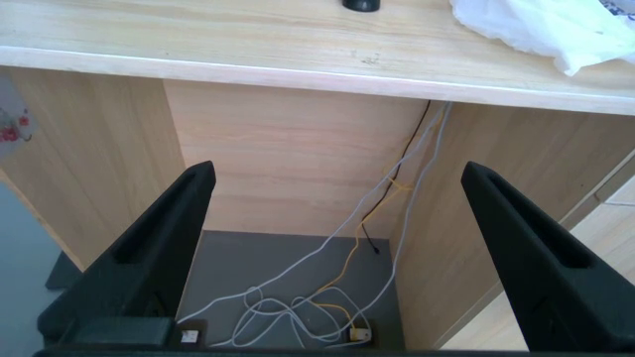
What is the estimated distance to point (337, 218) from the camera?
1267 mm

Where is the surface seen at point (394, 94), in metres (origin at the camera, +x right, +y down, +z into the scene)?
(0.067, -0.079, 0.299)

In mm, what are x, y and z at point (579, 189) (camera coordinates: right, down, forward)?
(370, 9, 483)

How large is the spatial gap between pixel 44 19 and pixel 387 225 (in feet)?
3.702

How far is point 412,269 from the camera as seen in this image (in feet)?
3.579

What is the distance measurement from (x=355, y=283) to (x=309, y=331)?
9.34 inches

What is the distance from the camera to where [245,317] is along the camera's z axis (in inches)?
44.30

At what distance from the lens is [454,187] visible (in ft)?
2.784

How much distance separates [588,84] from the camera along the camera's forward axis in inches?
12.86

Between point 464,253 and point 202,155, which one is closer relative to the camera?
point 464,253

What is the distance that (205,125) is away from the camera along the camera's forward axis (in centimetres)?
97.3

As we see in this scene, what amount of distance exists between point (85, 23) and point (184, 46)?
0.113 m

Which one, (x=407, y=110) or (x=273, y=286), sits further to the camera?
(x=273, y=286)

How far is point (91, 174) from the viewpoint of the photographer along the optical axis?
0.597 metres

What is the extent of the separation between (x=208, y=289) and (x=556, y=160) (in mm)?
1065

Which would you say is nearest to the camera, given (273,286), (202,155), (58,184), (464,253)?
(58,184)

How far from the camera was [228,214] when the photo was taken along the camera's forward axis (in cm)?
125.7

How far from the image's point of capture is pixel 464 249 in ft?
2.574

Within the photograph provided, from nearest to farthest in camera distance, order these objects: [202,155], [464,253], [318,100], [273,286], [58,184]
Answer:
1. [58,184]
2. [464,253]
3. [318,100]
4. [202,155]
5. [273,286]

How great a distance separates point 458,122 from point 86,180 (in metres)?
0.805

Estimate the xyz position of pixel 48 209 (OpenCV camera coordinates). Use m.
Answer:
(-0.400, 0.038, 0.502)

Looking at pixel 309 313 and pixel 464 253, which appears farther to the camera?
pixel 309 313

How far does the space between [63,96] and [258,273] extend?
850 mm
